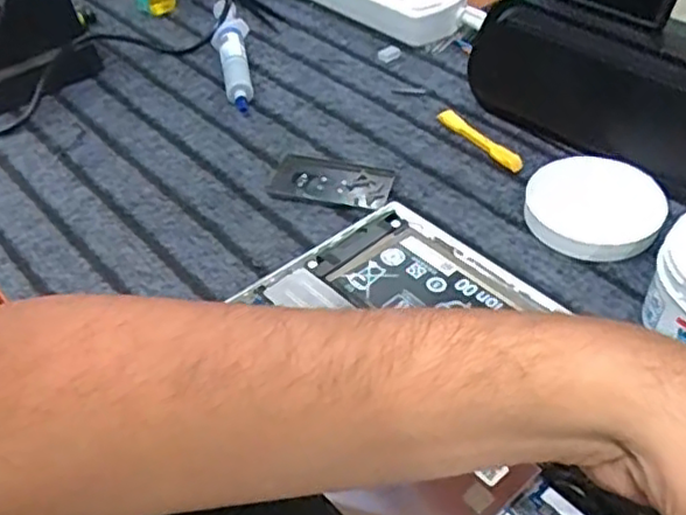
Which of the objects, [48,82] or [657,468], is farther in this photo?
[48,82]

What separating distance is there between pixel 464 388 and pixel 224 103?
15.64 inches

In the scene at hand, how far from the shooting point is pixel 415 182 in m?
0.48

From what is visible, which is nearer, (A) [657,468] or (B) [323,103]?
(A) [657,468]

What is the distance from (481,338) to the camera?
218 mm

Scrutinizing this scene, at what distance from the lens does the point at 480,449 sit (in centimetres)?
22.7

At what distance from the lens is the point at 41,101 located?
0.56 m

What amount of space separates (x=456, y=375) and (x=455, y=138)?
326 mm

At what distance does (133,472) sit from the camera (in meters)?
0.23

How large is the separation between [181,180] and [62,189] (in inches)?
3.29

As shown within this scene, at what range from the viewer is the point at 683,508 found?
20.4cm

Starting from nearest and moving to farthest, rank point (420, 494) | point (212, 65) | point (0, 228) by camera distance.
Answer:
point (420, 494)
point (0, 228)
point (212, 65)

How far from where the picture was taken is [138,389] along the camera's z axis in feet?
0.73

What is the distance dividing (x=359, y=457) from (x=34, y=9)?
19.24 inches

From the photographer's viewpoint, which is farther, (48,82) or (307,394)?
(48,82)

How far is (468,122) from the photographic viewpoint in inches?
20.51

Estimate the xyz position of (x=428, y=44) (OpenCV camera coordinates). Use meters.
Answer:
(0.071, -0.176, 0.595)

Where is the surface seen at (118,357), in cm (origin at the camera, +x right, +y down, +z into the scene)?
(-7.3, 3.2, 22.4)

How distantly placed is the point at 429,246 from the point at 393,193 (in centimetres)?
7.4

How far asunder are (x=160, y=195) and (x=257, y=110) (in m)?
0.12

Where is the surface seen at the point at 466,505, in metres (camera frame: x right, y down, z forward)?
(0.051, 0.102, 0.291)

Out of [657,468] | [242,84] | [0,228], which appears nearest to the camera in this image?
[657,468]

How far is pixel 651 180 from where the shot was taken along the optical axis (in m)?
0.44
